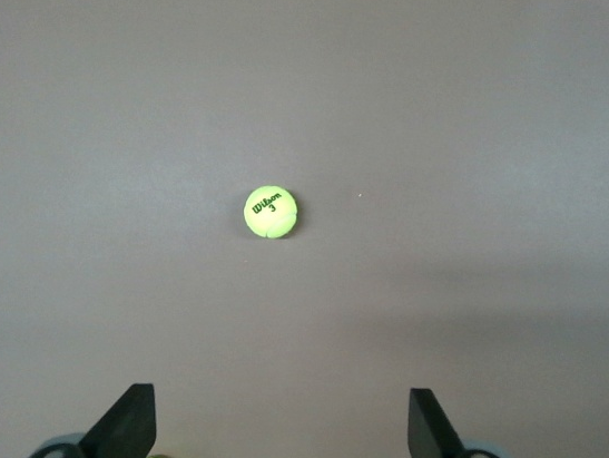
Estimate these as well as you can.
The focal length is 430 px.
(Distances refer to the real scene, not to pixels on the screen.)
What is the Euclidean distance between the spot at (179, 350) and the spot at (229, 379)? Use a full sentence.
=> The actual distance between the spot at (179, 350) and the spot at (229, 379) is close to 83 mm.
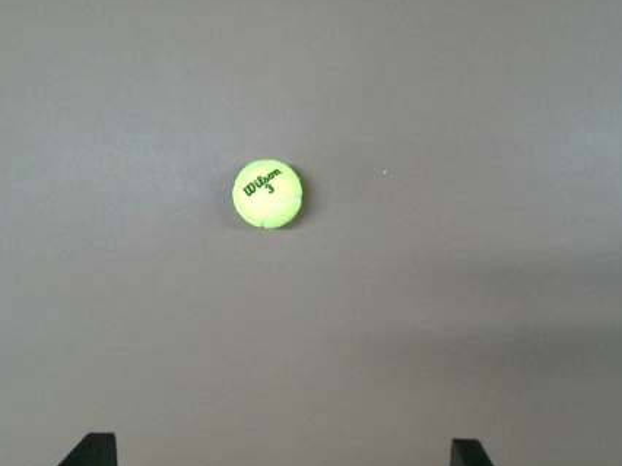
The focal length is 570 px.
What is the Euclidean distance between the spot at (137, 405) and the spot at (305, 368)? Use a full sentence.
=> The actual distance between the spot at (137, 405) and the spot at (305, 368) is close to 192 mm.
